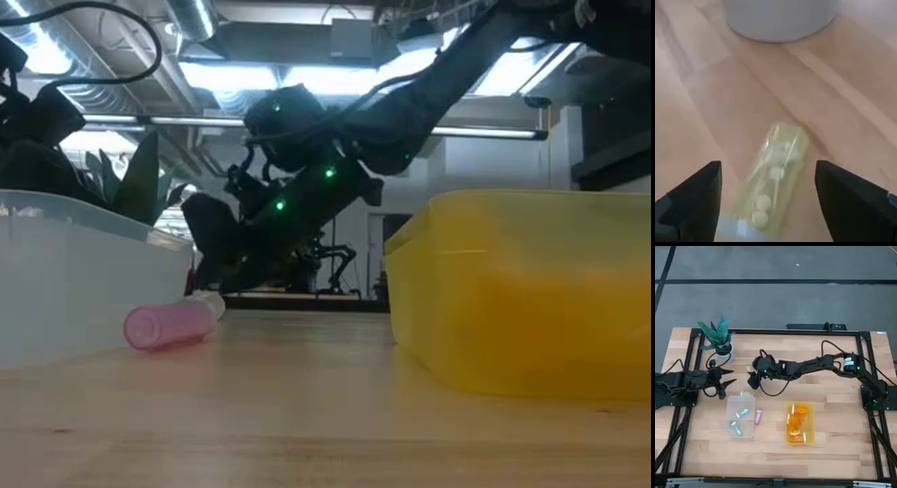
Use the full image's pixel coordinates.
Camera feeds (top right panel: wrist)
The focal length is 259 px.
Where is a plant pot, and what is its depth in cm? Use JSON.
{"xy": [781, 10], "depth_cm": 17.9}
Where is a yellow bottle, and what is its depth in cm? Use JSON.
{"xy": [766, 187], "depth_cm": 12.9}
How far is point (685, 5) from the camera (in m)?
0.241
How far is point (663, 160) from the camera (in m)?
0.153
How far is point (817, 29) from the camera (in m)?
0.197
